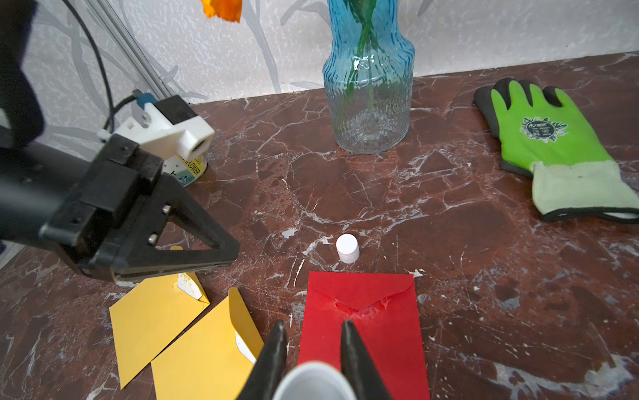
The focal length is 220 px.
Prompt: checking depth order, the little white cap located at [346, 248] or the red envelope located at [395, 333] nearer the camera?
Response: The red envelope is closest.

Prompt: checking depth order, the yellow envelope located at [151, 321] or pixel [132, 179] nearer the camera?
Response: Pixel [132, 179] is closest.

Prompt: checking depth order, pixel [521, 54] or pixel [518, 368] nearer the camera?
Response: Pixel [518, 368] is closest.

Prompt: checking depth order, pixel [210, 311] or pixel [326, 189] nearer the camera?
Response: Pixel [210, 311] is closest.

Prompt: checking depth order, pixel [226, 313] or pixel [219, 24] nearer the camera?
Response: Pixel [226, 313] is closest.

